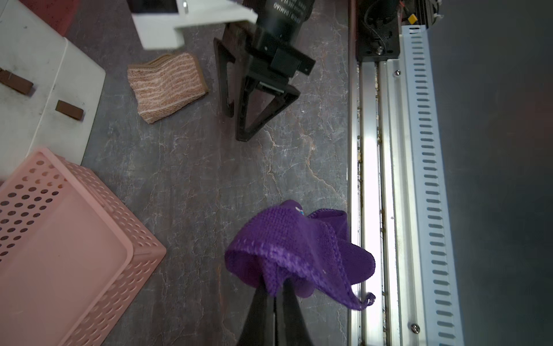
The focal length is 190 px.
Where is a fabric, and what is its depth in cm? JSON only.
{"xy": [168, 83], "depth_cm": 38.2}
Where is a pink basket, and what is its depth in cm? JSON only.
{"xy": [81, 255], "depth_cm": 33.1}
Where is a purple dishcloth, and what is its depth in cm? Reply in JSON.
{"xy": [287, 244], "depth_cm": 8.1}
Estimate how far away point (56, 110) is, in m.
0.347
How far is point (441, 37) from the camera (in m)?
0.339
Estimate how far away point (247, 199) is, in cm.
31.5
